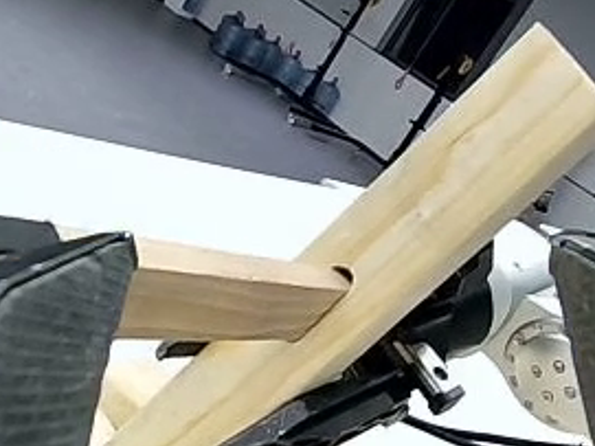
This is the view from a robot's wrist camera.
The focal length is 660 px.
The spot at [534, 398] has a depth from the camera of 35.5 cm.
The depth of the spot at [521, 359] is 35.0 cm.
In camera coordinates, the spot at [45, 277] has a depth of 7.7 cm.
